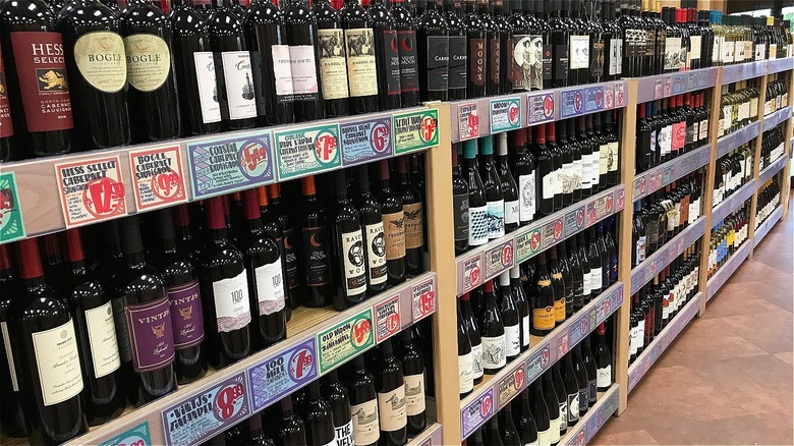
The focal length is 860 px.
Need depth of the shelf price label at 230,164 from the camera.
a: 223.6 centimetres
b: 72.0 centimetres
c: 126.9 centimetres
c: 126.9 centimetres
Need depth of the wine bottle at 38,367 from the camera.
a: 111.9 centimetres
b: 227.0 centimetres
a: 111.9 centimetres
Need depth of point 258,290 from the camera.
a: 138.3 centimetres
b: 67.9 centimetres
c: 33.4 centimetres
a: 138.3 centimetres
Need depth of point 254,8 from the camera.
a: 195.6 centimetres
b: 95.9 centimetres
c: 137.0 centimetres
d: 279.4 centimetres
c: 137.0 centimetres
